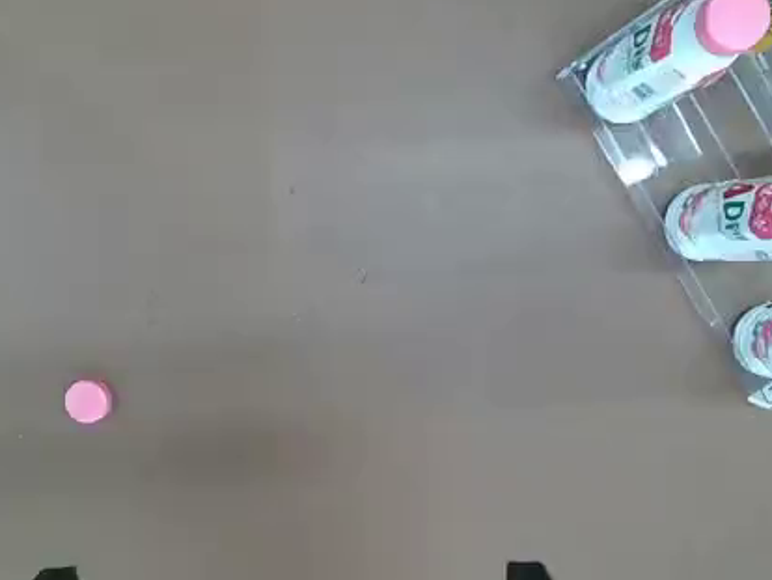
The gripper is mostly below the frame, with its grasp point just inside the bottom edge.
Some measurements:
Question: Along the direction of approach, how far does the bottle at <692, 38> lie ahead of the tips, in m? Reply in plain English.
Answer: Looking down the gripper's axis, the fingertips are behind the bottle at <692, 38> by 0.320 metres.

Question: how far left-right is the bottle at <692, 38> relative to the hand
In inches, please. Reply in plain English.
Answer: Lining my fingers up with the bottle at <692, 38> takes a sideways move of 9.0 inches to the right.

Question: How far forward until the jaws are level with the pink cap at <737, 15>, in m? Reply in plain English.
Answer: Ignoring sideways offset, the pink cap at <737, 15> is ahead of the fingertips along the gripper's pointing direction by 0.300 metres.

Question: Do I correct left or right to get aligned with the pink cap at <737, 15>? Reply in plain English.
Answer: Compared with the jaws, the pink cap at <737, 15> is off to the right.

